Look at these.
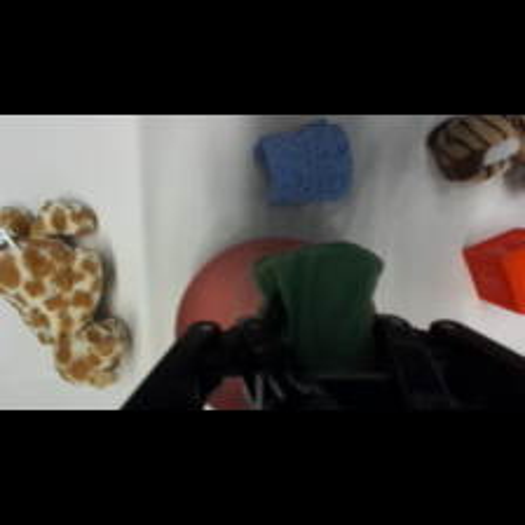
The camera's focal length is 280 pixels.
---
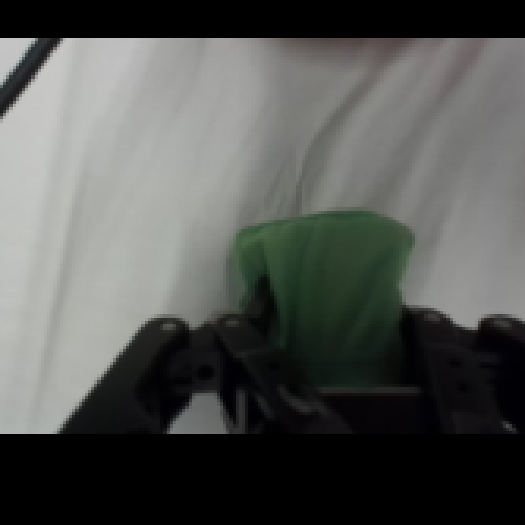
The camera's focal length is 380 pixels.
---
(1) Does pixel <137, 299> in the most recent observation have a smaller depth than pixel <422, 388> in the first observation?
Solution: No
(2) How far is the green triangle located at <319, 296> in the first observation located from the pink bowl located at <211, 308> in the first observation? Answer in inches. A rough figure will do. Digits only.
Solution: 7
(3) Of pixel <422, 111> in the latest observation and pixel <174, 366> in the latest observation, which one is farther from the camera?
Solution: pixel <422, 111> in the latest observation
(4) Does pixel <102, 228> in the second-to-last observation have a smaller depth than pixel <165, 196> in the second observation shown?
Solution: No
